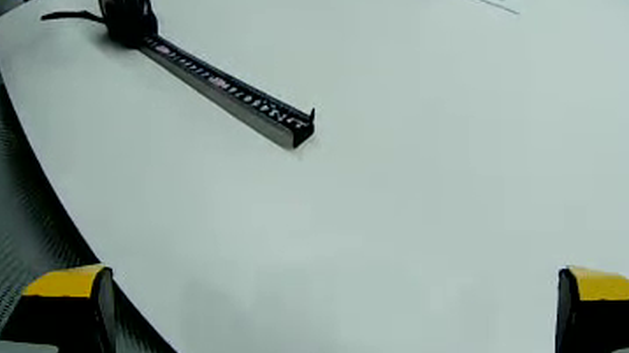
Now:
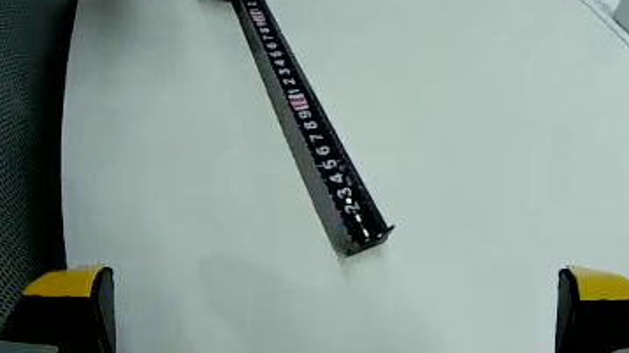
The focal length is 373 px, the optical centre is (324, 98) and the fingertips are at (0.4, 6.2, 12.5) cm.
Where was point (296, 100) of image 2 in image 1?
[215, 82]
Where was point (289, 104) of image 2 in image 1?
[211, 86]
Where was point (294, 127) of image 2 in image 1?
[222, 95]
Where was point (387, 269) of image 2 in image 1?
[325, 148]
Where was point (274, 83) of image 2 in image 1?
[194, 80]
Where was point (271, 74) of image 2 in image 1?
[189, 77]
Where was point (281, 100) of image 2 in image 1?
[205, 87]
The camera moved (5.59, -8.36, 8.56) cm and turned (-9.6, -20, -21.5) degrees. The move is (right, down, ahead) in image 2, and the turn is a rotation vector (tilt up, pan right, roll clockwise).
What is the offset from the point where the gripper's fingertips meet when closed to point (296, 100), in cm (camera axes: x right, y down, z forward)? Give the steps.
Same point in image 1: (215, 82)
Lens distortion: small
Corrected for the turn = (215, 82) rotated by (9.6, 20, 21.5) degrees = (369, 6)
Disparity in y = 6 - 100 = -94 px
Pixels from centre = 6 - 98 = -92 px
Depth = (focal length * move down - pixels from centre * move ahead) / disparity = (373 * (-8.36) - (-92) * 8.56) / (-94) = (-3118.28 - (-787.52)) / (-94) = -2330.76 / (-94) = 24.8 cm
Right of the camera = (x - centre x) * depth / focal length = (296 - 324) * 24.8 / 373 = -1.9 cm
Down from the camera = (y - centre y) * depth / focal length = (100 - 98) * 24.8 / 373 = 0.1 cm
From the fingertips = (right, down, depth) - fingertips = (-1.9, 0.1, 24.8) - (0.4, 6.2, 12.5) = (-2.3, -6.1, 12.3) cm
Would the fingertips close on that exact spot? no
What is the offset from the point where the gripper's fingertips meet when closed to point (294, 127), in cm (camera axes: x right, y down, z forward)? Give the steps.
Same point in image 1: (222, 95)
Lens distortion: small
Corrected for the turn = (222, 95) rotated by (9.6, 20, 21.5) degrees = (371, 21)
Disparity in y = 21 - 127 = -106 px
Pixels from centre = 21 - 98 = -77 px
Depth = (focal length * move down - pixels from centre * move ahead) / disparity = (373 * (-8.36) - (-77) * 8.56) / (-106) = (-3118.28 - (-659.12)) / (-106) = -2459.16 / (-106) = 23.2 cm
Right of the camera = (x - centre x) * depth / focal length = (294 - 324) * 23.2 / 373 = -1.9 cm
Down from the camera = (y - centre y) * depth / focal length = (127 - 98) * 23.2 / 373 = 1.8 cm
From the fingertips = (right, down, depth) - fingertips = (-1.9, 1.8, 23.2) - (0.4, 6.2, 12.5) = (-2.3, -4.4, 10.7) cm
Would the fingertips close on that exact spot? no
